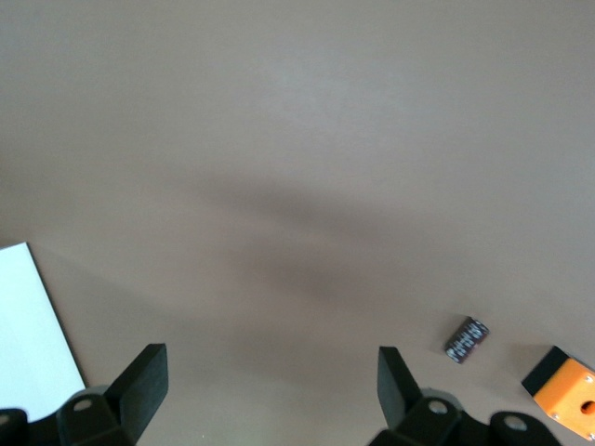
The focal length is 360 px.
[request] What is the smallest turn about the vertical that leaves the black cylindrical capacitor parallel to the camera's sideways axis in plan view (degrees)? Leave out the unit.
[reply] 56
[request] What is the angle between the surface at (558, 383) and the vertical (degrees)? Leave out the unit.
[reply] 0
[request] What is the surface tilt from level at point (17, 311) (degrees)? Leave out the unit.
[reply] 89
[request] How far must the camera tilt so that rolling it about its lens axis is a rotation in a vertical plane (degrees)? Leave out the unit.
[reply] 77
